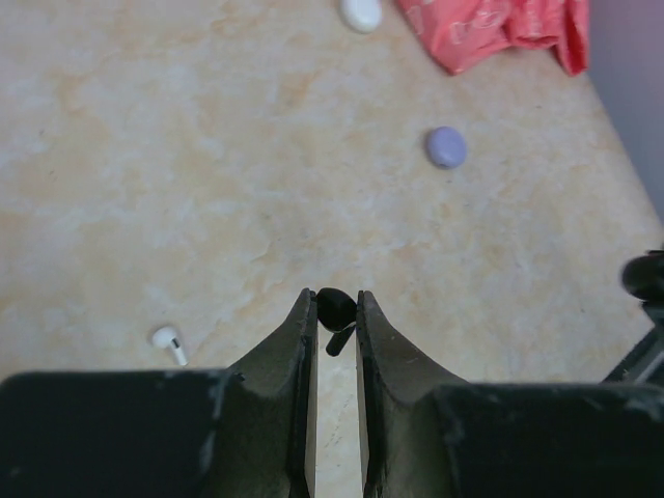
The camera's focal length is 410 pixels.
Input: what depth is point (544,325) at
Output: 0.481 m
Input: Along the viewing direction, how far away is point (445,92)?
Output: 0.502 m
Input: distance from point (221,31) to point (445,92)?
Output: 0.273 m
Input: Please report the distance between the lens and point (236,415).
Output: 0.041 m
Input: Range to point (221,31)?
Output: 0.385 m
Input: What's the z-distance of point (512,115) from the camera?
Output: 0.550 m
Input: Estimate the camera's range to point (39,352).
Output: 0.267 m
